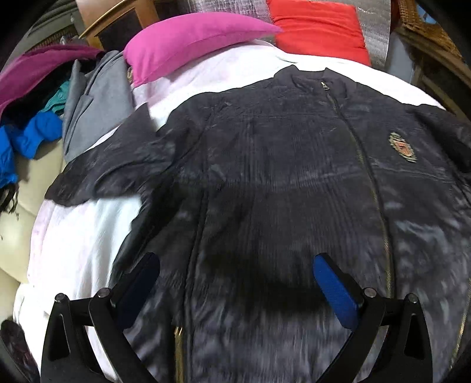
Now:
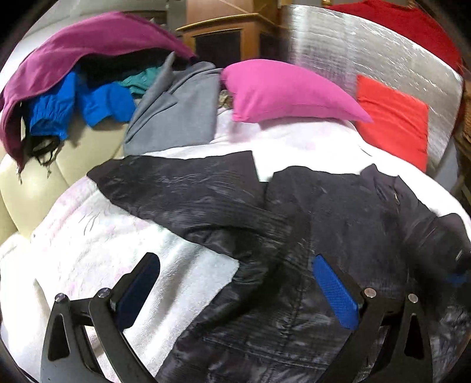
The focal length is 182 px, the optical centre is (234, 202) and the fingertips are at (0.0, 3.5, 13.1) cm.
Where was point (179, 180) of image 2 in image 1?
[99, 158]
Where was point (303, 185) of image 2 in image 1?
[203, 109]
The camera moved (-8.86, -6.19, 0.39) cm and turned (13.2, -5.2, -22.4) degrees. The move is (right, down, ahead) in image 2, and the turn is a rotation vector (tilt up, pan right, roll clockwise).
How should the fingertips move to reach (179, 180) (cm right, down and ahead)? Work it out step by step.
In image 1: (99, 158)
Lens distortion: too large to triangulate
Depth ≈ 28.6 cm
Right of the camera ≈ -9.1 cm
Down from the camera ≈ -3.6 cm
Offset = (right, down, depth) − fingertips = (-9.1, -3.6, 28.6) − (0.0, 3.5, 13.1) = (-9.1, -7.1, 15.5) cm
Would closing now pinch that exact spot? no
